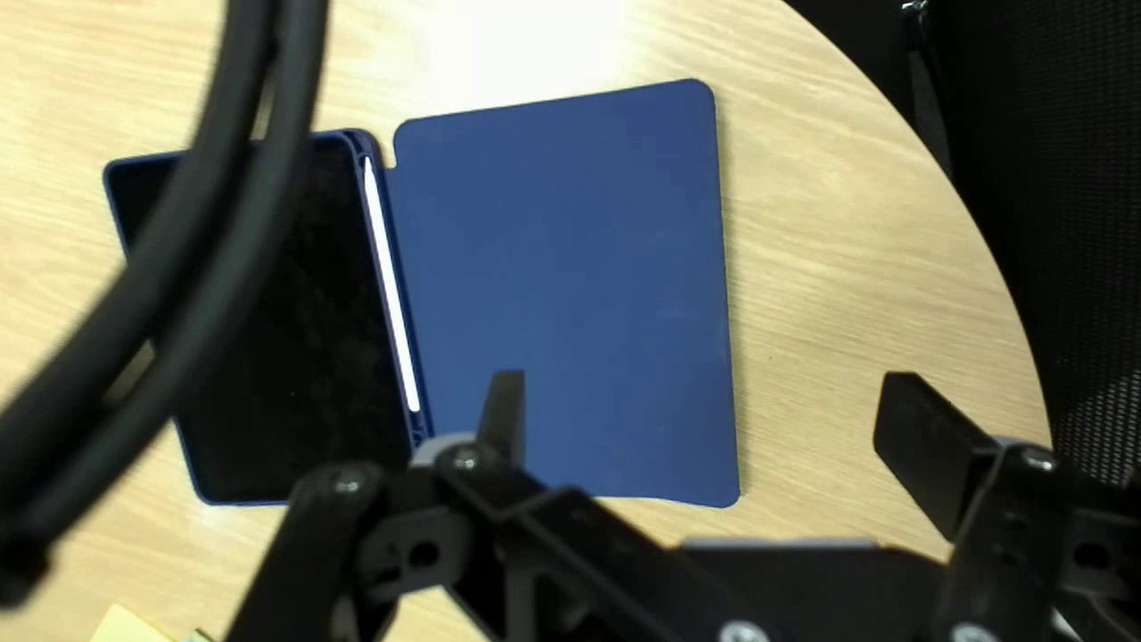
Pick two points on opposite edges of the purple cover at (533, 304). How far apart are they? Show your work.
Actual span ~ 19.6 cm
Endpoints: (408, 313), (725, 292)
Span in pixels = sqrt((725 - 408)**2 + (313 - 292)**2) = 318 px
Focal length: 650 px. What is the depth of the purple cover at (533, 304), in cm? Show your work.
Depth = focal length * actual span / span in pixels = 650 * 19.6 / 318 = 40.1 cm
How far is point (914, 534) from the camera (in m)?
0.431
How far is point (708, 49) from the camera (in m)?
0.351
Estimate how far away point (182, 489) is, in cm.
49.7
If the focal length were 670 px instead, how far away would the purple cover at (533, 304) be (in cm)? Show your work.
Depth = focal length * actual span / span in pixels = 670 * 19.6 / 318 = 41.3 cm
